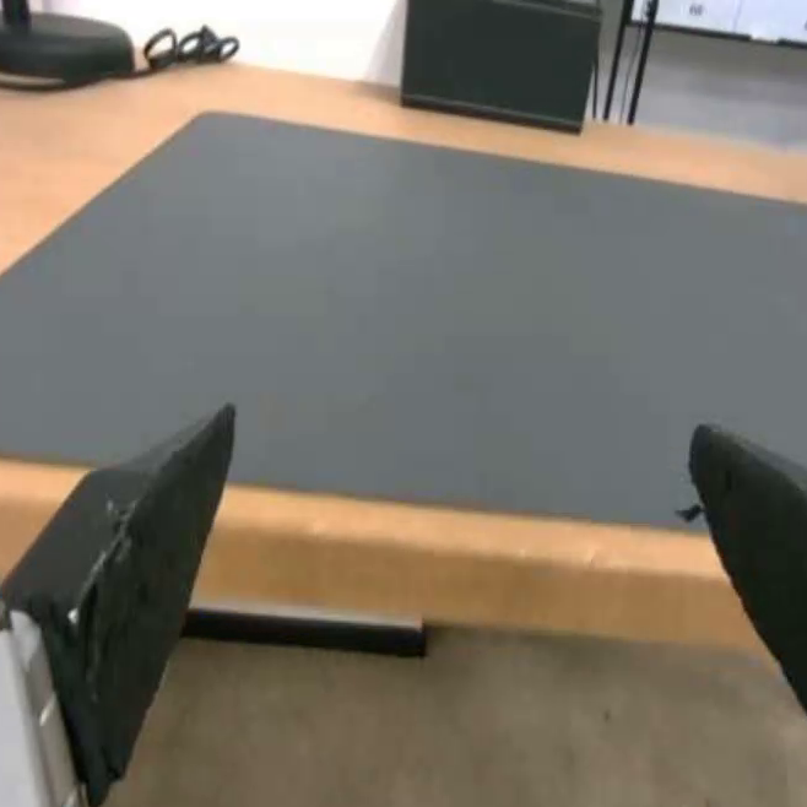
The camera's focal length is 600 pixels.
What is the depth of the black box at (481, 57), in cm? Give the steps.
Actual size: about 20.3 cm
Endpoints: (405, 51), (594, 67)
Apparent size = sqrt((594 - 405)^2 + (67 - 51)^2) = 190 px
Distance = focal length * actual size / apparent size = 600 * 20.3 / 190 = 64.1 cm
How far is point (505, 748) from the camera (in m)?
1.05
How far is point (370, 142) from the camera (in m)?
0.50
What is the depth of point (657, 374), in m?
0.28
